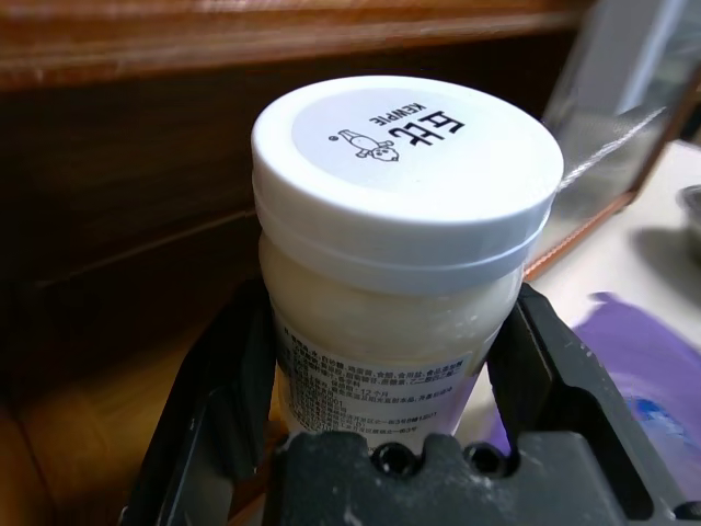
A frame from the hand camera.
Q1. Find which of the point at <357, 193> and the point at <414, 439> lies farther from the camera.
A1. The point at <414, 439>, I'd say.

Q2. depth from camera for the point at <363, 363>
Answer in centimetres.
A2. Approximately 7.4 cm.

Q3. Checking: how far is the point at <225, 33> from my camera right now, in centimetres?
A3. That's 8.4 cm.

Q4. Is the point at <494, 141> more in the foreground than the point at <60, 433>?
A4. Yes

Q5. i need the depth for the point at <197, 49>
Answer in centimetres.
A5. That's 8.3 cm.

